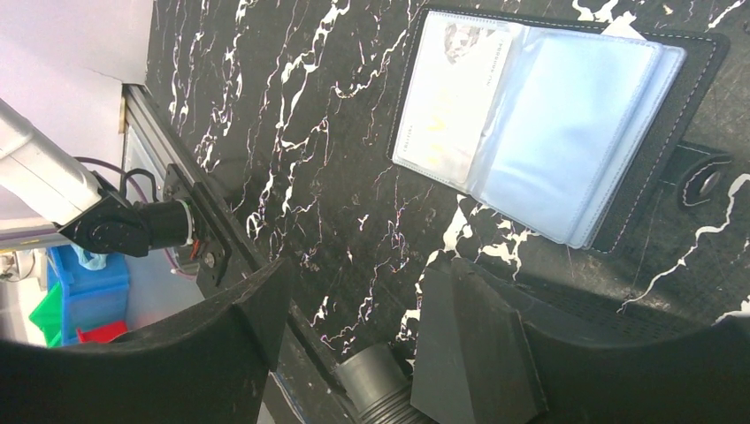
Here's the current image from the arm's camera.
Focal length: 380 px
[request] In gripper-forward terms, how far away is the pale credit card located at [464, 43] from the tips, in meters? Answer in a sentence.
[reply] The forward distance from the fingertips along the approach axis to the pale credit card is 0.134 metres.
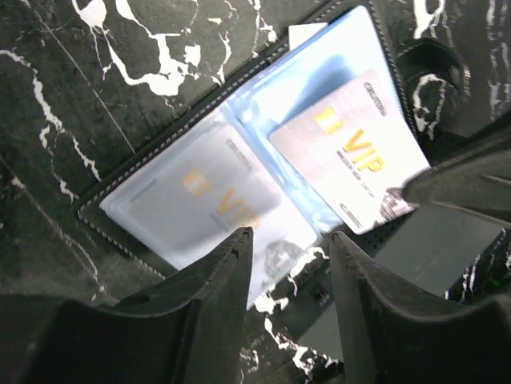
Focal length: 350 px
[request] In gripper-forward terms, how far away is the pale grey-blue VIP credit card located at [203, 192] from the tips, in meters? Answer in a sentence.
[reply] The forward distance from the fingertips along the approach axis to the pale grey-blue VIP credit card located at [203, 192] is 0.015 metres.
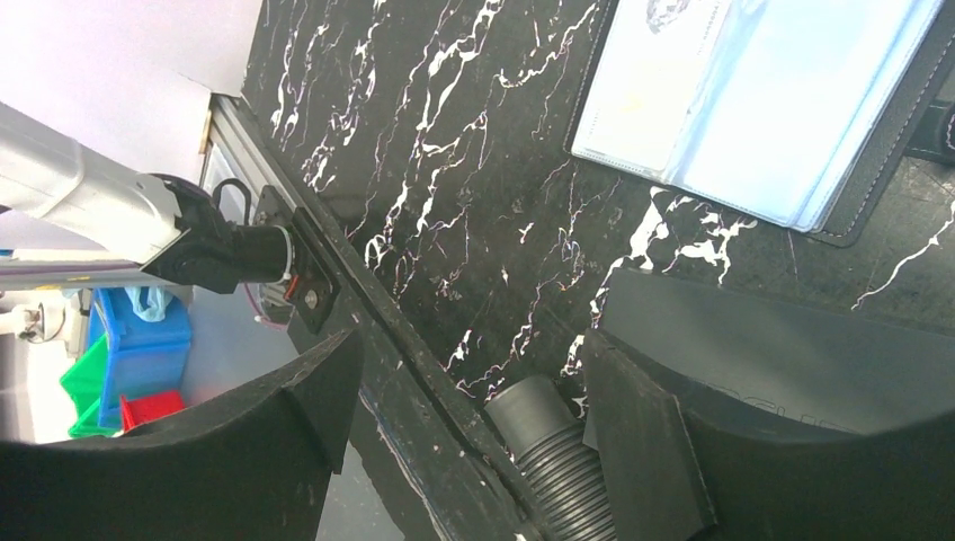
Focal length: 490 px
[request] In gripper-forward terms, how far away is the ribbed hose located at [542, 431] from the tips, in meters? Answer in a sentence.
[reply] The forward distance from the fingertips along the approach axis to the ribbed hose located at [542, 431] is 0.028 metres.
